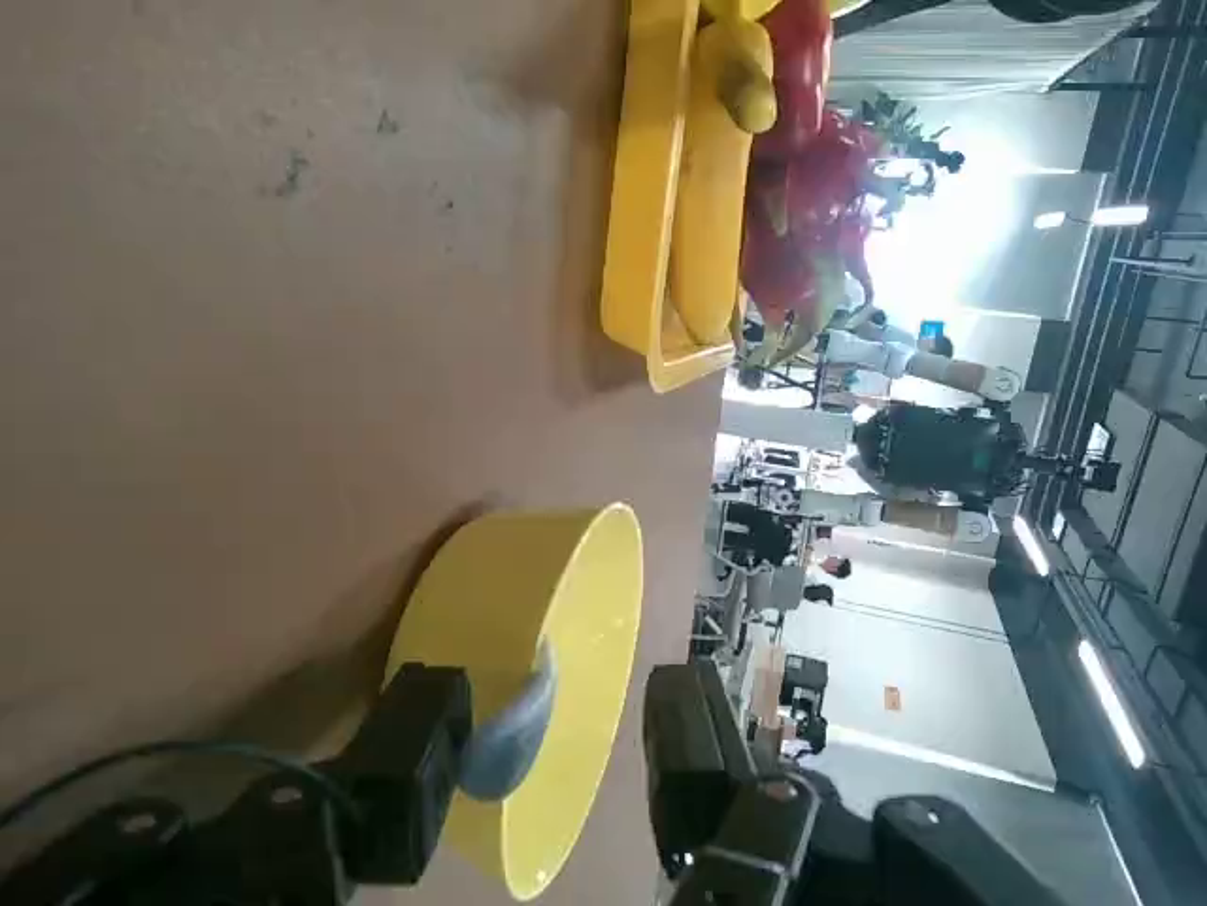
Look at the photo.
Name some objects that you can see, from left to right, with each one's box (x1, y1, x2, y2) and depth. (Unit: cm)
yellow bowl: [387, 504, 643, 900]; 18.8 cm
yellow banana: [670, 19, 775, 345]; 25.6 cm
red bell pepper: [752, 0, 834, 159]; 32.9 cm

